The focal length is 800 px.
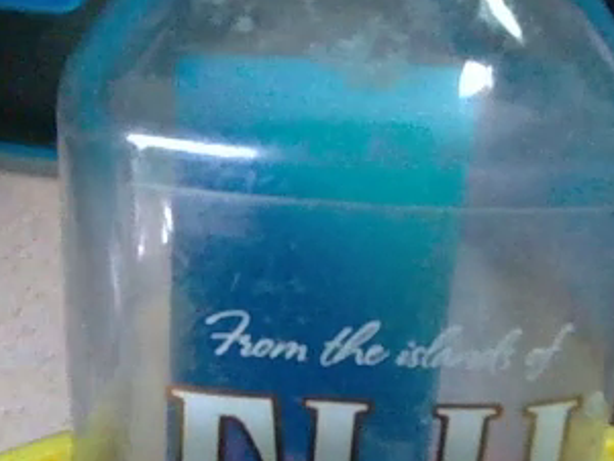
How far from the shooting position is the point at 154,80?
0.064 meters

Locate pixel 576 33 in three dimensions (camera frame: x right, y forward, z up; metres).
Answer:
(0.024, 0.068, 0.017)

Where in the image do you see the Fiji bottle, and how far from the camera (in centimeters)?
(360,180), 6.0 centimeters

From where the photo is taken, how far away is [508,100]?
0.207ft

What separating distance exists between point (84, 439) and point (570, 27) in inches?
2.28

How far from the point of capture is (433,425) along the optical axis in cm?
6.7

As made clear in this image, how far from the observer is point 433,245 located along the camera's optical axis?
62 millimetres

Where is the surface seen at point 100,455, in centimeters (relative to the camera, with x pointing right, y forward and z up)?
(-1.9, 7.5, -2.1)

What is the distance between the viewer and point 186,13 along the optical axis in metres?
0.067

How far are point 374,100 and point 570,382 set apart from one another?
0.031 m

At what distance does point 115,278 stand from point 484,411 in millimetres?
33

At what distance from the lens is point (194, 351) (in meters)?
0.066

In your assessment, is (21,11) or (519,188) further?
(21,11)

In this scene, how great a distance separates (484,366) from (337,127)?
23 millimetres

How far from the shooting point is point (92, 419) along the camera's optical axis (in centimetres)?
7.5

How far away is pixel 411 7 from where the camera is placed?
0.065 meters
